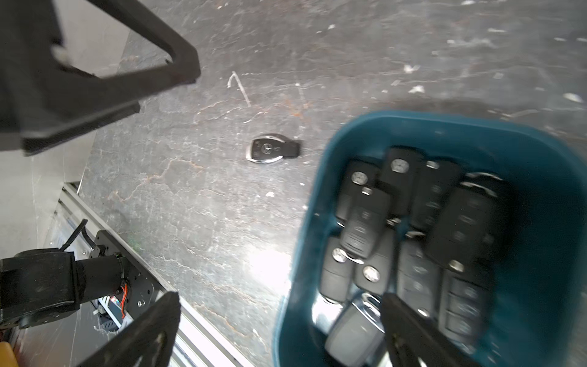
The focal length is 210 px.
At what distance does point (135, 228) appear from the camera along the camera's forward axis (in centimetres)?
38.3

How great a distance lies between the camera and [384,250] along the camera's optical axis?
0.645 feet

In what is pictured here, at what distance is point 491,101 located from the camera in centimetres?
19.2

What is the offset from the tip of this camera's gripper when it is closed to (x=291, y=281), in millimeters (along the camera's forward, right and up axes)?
(88, 8, -31)

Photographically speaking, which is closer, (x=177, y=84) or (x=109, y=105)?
(x=109, y=105)

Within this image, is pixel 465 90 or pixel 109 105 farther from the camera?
pixel 465 90

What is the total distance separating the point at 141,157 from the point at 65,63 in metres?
0.383

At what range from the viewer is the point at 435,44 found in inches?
8.47

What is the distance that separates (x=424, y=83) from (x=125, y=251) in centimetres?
51.8

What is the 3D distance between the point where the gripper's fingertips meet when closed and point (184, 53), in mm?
130

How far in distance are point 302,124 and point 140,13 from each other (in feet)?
0.644

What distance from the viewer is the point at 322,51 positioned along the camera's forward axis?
0.267 meters

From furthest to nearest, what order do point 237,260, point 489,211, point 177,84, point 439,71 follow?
point 237,260
point 439,71
point 489,211
point 177,84

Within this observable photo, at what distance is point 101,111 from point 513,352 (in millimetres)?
269

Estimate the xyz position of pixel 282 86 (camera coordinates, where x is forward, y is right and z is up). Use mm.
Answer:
(285, 1, 126)

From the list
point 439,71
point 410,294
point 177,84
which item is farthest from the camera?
point 439,71

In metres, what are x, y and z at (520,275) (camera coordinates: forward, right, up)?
(0.151, 0.175, -0.063)

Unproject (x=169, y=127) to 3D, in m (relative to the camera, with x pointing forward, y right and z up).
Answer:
(0.375, -0.206, 0.096)

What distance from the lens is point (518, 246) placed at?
15.8 cm

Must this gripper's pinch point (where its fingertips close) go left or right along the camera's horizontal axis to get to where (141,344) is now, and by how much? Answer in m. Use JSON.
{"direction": "left", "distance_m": 0.048}

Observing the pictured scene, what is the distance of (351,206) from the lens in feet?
0.664

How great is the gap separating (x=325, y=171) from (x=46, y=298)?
391 mm

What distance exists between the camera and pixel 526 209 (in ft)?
0.519

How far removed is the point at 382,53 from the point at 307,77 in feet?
0.297

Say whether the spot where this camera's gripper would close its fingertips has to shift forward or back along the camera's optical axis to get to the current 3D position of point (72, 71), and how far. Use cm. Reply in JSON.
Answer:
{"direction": "back", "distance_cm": 2.3}

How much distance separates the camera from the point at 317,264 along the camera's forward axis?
8.90 inches

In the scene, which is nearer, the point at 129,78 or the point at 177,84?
the point at 129,78
